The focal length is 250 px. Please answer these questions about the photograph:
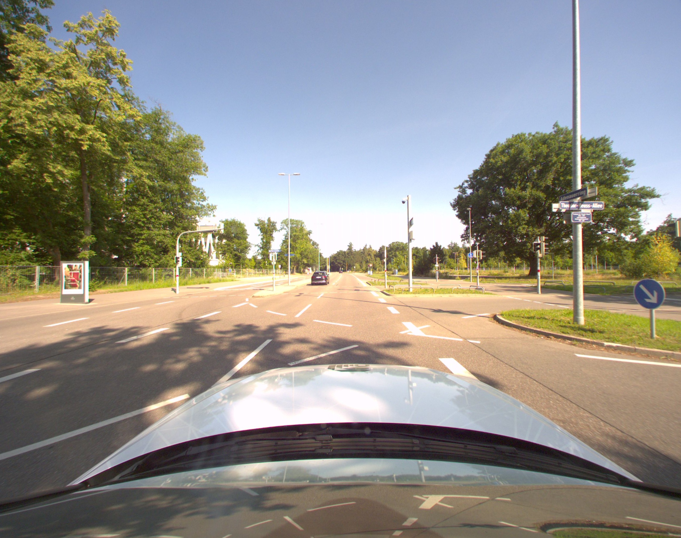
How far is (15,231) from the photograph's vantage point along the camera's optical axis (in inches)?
725

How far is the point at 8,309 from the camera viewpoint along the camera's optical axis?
12.4 meters

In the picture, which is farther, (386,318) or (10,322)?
(10,322)

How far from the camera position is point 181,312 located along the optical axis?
10322 millimetres

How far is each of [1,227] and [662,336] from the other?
33.7 metres

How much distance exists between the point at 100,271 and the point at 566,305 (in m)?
35.9

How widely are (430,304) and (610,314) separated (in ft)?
17.8

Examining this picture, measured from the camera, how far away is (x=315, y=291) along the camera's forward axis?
19854mm

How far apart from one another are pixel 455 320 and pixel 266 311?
674cm

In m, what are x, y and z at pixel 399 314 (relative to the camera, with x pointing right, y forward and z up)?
(1.82, 8.50, -1.54)

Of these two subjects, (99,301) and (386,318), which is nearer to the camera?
(386,318)

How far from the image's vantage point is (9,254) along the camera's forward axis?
18.2 meters

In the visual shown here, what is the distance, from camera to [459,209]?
125 feet

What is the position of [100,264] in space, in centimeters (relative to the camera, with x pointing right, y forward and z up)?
(-2299, 2391, 32)

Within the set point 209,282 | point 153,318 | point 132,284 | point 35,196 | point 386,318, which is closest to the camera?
point 386,318

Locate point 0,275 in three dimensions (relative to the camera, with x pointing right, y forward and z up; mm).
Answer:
(-23698, 17489, -552)

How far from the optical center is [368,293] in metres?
16.7

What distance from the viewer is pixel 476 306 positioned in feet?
33.7

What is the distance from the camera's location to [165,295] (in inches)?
792

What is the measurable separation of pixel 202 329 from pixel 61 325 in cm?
576

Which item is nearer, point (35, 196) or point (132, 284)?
point (35, 196)

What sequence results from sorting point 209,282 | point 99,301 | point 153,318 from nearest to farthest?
1. point 153,318
2. point 99,301
3. point 209,282

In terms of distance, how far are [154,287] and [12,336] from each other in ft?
66.7
